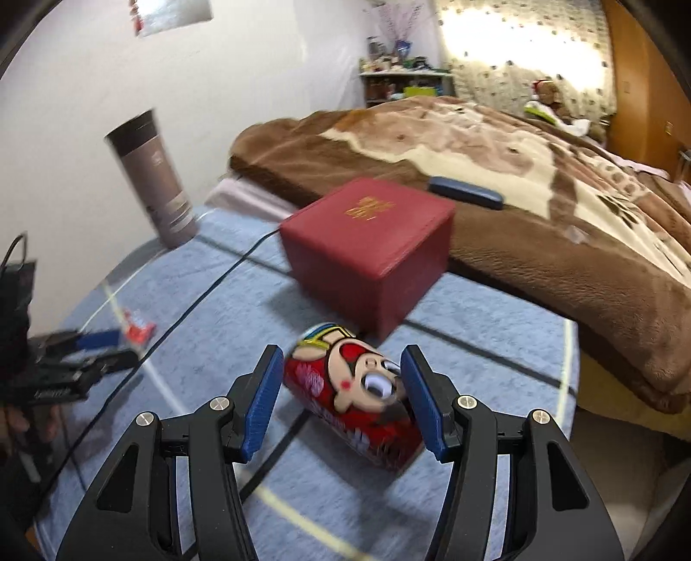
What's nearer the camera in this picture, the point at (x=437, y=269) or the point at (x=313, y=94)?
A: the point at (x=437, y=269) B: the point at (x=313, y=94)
A

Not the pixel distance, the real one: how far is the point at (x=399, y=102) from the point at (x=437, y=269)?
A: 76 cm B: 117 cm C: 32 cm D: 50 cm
B

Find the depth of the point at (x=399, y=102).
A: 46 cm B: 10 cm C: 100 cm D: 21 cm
C

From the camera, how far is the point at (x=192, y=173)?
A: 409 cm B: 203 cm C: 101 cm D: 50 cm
C

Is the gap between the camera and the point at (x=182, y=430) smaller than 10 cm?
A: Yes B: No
A

